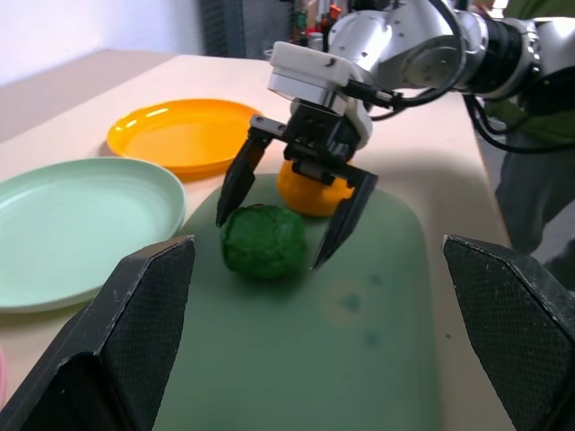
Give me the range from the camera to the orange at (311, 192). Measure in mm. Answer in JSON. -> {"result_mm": 301}
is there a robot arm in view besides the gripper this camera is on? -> yes, another robot arm reaches in from the upper right.
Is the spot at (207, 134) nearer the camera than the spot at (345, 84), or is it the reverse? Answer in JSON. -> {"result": "spot at (345, 84)"}
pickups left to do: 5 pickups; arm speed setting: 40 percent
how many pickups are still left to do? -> there are 5 pickups left to do.
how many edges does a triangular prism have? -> nine edges
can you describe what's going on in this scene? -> a white and black robot arm reaches over a pale table, with its open jaws around a round green item on a green mat. a round orange item sits just behind it, and a pale green plate and an orange plate are off to the left. the dark fingers of the camera's own gripper show at the bottom corners.
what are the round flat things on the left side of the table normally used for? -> serving food
